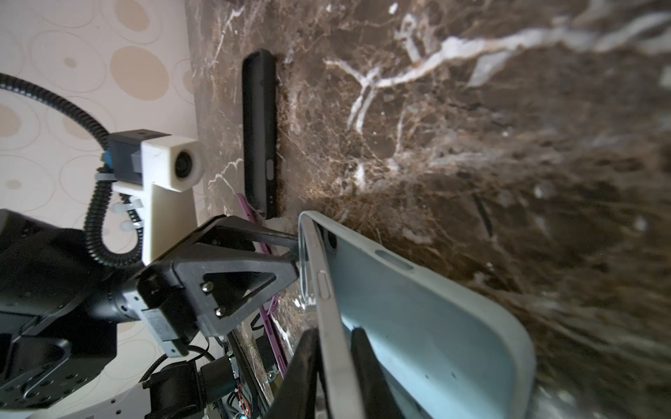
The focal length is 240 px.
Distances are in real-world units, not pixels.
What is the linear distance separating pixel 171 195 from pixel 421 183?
0.173m

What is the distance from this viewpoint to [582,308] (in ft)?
0.229

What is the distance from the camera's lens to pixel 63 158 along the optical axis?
491 mm

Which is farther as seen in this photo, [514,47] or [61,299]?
[61,299]

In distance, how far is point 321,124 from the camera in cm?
16.4

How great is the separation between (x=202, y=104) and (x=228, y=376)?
504 mm

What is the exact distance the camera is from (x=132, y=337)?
2.011 ft

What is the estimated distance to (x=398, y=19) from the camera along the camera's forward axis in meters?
0.107

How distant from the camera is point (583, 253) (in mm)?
68

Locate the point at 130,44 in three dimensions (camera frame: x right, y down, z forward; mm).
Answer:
(-458, -342, 523)

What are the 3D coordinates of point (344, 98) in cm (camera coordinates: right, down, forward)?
(0.5, -6.2, 14.2)

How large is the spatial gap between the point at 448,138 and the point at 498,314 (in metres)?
0.065

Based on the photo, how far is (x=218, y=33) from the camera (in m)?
0.337

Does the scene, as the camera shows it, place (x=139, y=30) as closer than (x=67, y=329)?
No

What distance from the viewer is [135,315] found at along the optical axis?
0.634 ft

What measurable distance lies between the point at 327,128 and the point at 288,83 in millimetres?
68

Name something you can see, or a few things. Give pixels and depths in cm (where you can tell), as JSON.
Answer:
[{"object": "phone", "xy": [334, 325], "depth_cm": 7.9}, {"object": "case", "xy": [435, 325]}]

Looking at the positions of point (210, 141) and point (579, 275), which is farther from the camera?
point (210, 141)
